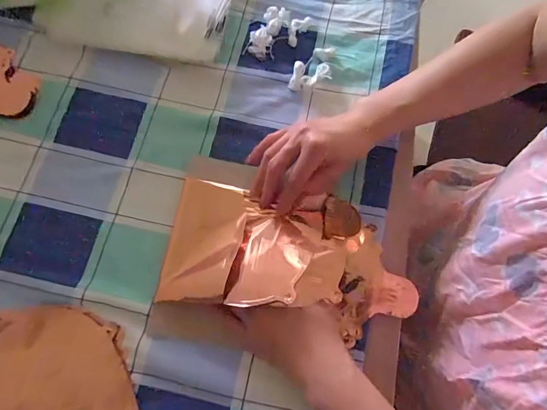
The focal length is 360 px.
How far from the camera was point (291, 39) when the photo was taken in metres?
0.45

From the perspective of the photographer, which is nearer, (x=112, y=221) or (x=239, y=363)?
(x=239, y=363)

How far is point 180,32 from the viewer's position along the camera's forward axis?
1.446 ft

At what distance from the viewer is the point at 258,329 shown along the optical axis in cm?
34.8

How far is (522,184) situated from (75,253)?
16.68 inches

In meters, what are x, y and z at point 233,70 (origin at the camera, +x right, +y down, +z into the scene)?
(-0.048, -0.163, 0.438)

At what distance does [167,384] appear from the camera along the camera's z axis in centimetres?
33.7

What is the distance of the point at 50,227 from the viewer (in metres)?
0.38

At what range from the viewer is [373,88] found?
44.2cm

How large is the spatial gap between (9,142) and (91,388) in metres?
0.28

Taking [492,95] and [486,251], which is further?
[492,95]

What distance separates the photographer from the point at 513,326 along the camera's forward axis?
0.933 feet

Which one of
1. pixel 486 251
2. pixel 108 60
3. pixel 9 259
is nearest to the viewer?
pixel 486 251

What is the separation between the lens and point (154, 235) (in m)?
0.38

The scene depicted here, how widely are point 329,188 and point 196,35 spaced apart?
0.25 metres

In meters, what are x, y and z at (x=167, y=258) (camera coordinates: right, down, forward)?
(-0.107, 0.054, 0.368)

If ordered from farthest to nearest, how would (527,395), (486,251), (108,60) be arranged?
(108,60), (486,251), (527,395)

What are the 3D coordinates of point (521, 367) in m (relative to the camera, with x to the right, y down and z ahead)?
(0.183, 0.120, 0.268)

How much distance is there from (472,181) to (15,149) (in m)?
0.57

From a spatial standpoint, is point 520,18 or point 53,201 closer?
point 520,18

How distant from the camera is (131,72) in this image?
0.43m

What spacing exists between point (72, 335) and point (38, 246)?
99 mm

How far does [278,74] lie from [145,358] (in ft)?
1.13
